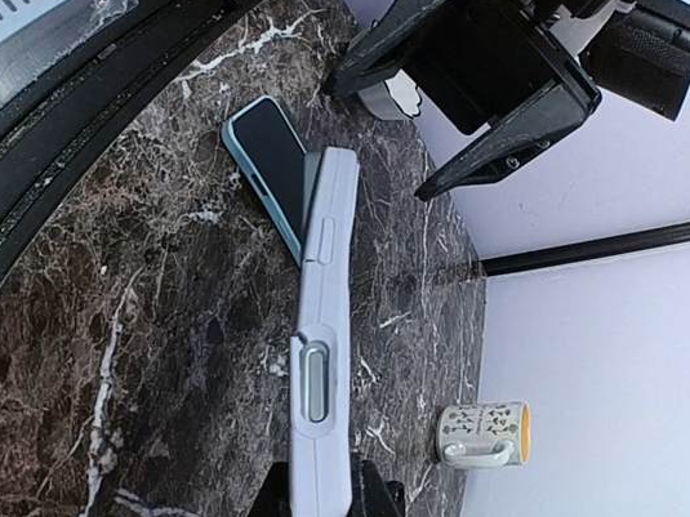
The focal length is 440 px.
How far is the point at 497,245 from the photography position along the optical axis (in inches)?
36.50

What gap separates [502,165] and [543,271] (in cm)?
79.3

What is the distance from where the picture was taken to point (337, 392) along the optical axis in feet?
0.286

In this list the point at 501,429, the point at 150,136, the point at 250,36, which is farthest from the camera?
the point at 501,429

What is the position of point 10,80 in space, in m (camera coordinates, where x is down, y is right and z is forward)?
(-0.093, -0.173, 0.170)

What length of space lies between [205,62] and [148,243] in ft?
0.504

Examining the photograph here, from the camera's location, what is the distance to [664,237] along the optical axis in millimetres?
757

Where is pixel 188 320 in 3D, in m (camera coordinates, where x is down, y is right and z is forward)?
(0.038, -0.096, 0.260)

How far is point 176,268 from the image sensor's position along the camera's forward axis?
257 mm

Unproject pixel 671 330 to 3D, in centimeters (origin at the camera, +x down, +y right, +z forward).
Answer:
(13.3, 60.4, 65.7)

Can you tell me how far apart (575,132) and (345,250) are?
2.359 feet

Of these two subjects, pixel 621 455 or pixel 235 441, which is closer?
pixel 235 441

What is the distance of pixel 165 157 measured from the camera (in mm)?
261

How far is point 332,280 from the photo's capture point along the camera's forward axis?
4.17 inches

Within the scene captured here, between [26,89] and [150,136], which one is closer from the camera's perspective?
[26,89]

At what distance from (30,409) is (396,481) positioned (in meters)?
0.376

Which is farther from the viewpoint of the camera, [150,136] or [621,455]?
[621,455]

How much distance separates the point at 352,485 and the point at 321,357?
0.028 meters

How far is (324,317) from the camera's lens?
0.098 meters

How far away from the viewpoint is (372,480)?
0.264 ft

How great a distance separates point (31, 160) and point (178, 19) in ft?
0.550

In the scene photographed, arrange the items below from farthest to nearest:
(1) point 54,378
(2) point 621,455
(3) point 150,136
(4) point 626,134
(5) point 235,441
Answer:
(4) point 626,134
(2) point 621,455
(5) point 235,441
(3) point 150,136
(1) point 54,378

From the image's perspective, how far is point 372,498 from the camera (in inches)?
2.98
